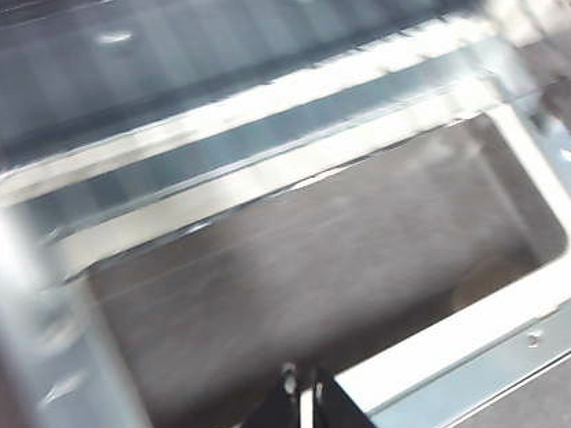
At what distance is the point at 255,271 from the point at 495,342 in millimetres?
121

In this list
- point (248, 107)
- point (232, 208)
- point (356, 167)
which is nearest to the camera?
point (248, 107)

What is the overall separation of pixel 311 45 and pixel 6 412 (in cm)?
23.9

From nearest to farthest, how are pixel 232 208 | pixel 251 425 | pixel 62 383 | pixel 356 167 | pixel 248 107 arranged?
pixel 251 425, pixel 62 383, pixel 248 107, pixel 232 208, pixel 356 167

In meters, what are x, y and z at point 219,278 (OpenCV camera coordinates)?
(-0.033, 0.032, 0.311)

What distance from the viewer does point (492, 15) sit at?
0.323m

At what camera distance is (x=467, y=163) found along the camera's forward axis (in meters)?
0.365

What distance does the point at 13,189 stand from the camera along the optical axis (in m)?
0.263

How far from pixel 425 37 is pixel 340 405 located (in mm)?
261

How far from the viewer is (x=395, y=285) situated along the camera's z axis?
327 mm

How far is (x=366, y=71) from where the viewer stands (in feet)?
1.048

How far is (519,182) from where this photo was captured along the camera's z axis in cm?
36.7

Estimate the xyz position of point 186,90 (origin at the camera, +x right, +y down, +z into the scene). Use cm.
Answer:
(-5.0, -6.3, 32.2)

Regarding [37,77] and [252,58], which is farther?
[252,58]

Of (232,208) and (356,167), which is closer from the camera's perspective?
(232,208)

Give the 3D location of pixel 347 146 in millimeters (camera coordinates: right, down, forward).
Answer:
(33, -36, 330)

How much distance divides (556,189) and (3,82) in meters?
0.282

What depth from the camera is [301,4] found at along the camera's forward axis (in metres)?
0.358

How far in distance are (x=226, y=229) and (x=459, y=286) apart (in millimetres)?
129

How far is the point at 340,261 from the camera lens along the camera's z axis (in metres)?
0.326

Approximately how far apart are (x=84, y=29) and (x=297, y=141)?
124mm

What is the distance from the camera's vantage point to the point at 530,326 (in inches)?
11.30
